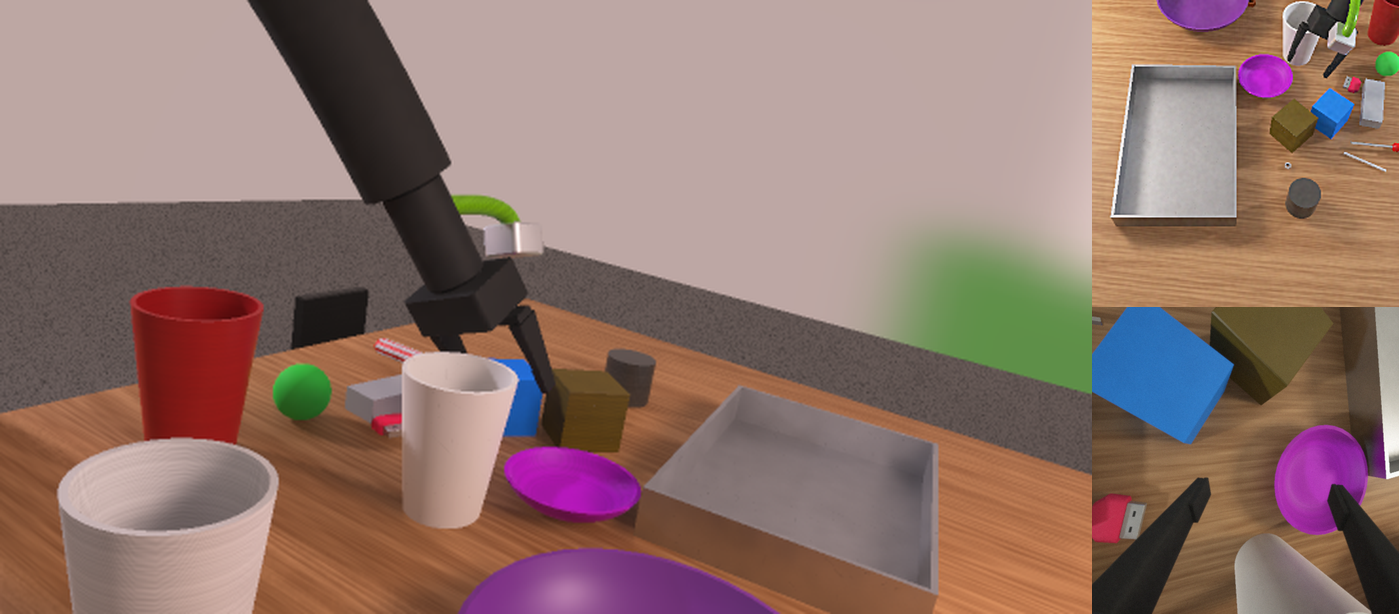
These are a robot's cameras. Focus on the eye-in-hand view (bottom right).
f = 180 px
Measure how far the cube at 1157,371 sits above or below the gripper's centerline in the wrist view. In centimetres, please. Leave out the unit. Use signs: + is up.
+5.4
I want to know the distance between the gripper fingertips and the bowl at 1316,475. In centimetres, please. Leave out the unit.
8.7
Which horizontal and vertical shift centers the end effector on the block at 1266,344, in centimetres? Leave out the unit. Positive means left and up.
[+0.3, +6.6]
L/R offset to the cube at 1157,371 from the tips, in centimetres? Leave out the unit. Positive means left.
+5.3
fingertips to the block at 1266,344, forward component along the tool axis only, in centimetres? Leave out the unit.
4.1
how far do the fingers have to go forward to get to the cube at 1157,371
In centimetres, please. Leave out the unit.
1.7
